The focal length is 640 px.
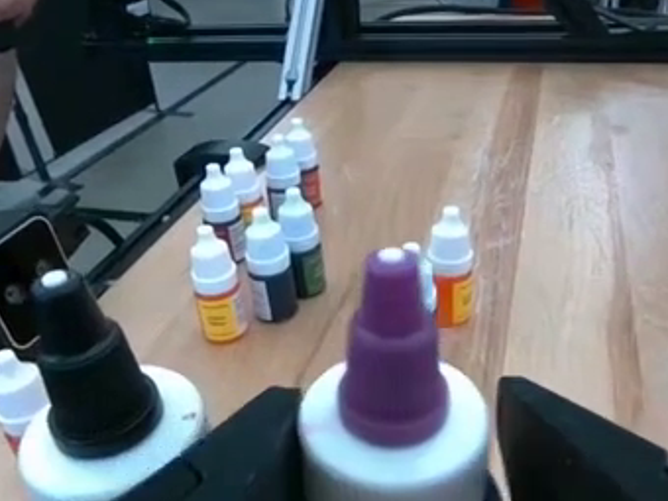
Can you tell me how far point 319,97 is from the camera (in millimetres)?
522

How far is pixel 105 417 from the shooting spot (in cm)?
8.5

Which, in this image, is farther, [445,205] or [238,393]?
[445,205]

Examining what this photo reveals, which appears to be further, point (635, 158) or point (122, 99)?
point (122, 99)

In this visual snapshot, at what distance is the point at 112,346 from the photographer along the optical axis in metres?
0.085

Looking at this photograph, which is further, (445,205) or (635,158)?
(635,158)

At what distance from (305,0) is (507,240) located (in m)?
0.331

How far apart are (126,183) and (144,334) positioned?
231.9cm

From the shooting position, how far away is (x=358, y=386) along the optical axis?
0.270ft

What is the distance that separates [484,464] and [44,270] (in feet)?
0.738

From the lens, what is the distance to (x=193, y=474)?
69 mm

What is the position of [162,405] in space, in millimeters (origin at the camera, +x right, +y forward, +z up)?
(-25, 91, -22)

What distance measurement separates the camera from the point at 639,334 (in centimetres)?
24.1

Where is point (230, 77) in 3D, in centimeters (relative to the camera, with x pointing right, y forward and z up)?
(-55.8, 352.7, 93.3)

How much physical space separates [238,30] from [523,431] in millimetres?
637

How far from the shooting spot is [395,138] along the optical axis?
0.434 metres

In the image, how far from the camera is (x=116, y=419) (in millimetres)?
86

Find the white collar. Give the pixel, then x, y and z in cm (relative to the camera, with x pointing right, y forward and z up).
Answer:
(388,476), at (0.7, 7.9, -2.9)
